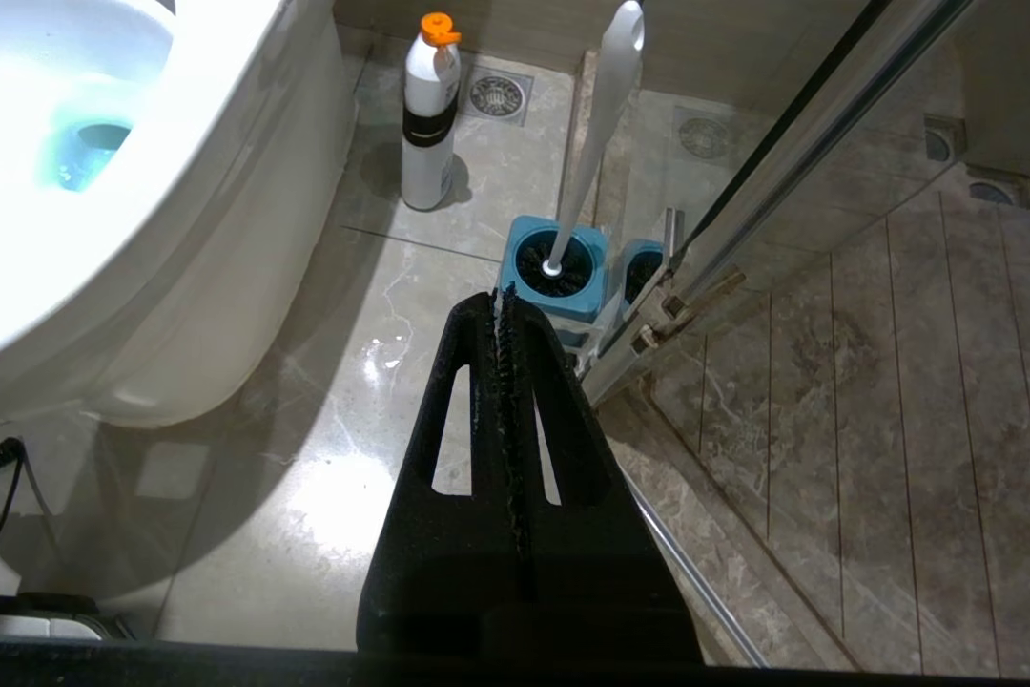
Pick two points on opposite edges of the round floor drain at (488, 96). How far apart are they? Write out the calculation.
True size: about 8.3 cm
Edge pixels: (469, 96), (523, 96)
Size in the image = 523 - 469 = 54 px
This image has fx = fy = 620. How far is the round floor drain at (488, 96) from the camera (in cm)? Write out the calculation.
Depth = focal length * true size / size in the image = 620 * 8.3 / 54 = 95.3 cm
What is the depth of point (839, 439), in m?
0.720
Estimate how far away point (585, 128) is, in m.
0.851
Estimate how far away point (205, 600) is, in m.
0.640
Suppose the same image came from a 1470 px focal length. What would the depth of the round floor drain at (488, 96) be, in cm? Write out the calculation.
Depth = focal length * true size / size in the image = 1470 * 8.3 / 54 = 225.9 cm
